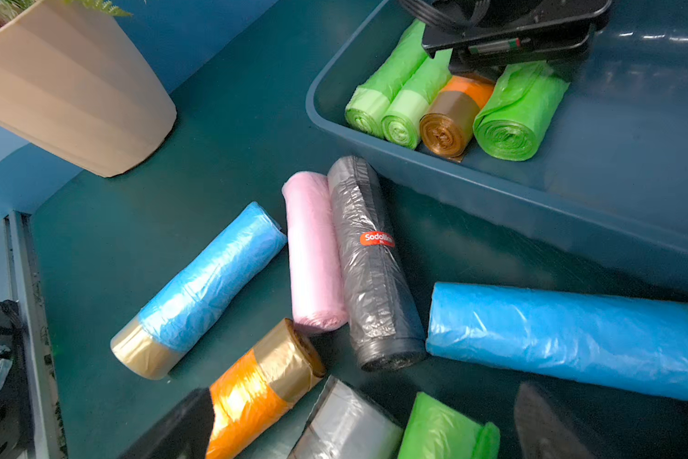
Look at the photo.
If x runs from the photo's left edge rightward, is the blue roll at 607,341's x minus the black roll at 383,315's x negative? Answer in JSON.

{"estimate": "no"}

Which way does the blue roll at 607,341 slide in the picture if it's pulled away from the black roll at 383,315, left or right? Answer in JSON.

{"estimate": "right"}

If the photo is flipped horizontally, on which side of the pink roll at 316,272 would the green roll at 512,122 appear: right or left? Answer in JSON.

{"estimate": "left"}

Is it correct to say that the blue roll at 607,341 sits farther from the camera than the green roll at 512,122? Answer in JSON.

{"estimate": "no"}

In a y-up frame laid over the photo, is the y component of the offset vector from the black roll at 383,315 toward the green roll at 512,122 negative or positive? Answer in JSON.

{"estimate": "positive"}

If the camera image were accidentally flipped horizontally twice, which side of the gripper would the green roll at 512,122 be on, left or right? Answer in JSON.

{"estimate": "right"}

